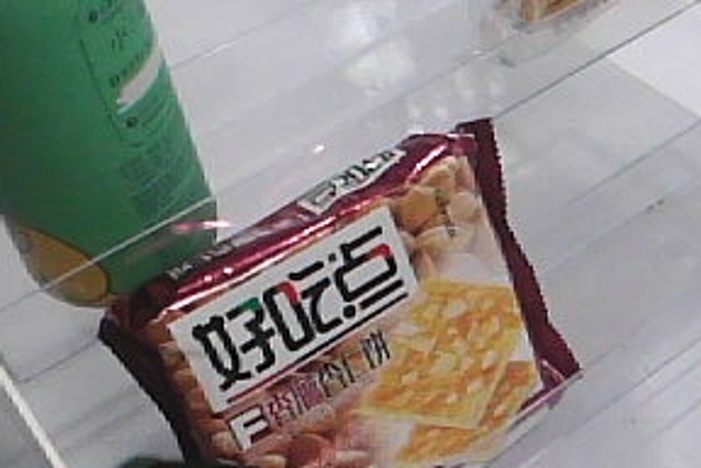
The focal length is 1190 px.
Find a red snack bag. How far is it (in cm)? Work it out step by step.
Pixel: (351, 349)
Endpoints: (182, 449), (521, 253)
Apparent size = √((521 - 182)² + (449 - 253)²) = 392 px
True size ≈ 13.5 cm
Depth = focal length × true size / apparent size = 1190 × 13.5 / 392 = 41.0 cm
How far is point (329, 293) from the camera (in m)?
0.384
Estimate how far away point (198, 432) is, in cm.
37.7
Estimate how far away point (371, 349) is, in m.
0.400
